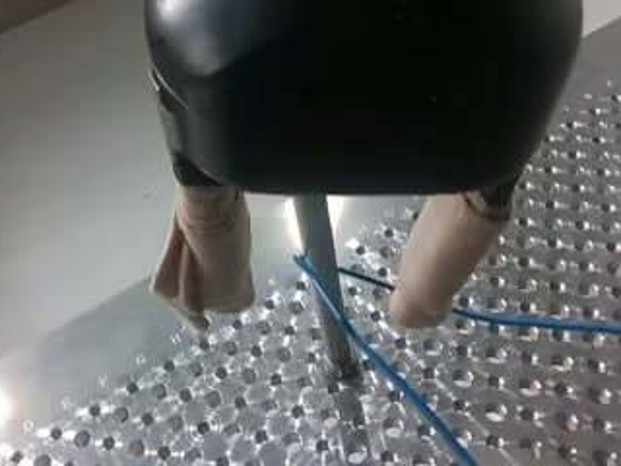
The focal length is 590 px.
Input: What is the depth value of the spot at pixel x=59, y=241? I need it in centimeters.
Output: 133.1 centimeters.
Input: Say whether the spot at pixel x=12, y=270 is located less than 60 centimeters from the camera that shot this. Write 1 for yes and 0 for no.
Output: 0
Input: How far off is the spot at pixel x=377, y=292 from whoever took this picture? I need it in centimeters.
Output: 30.8 centimeters.
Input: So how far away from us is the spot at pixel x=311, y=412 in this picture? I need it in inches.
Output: 10.5 inches.
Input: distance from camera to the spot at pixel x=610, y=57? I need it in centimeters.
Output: 41.8 centimeters.
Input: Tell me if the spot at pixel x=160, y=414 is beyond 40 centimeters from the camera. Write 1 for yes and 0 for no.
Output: 0
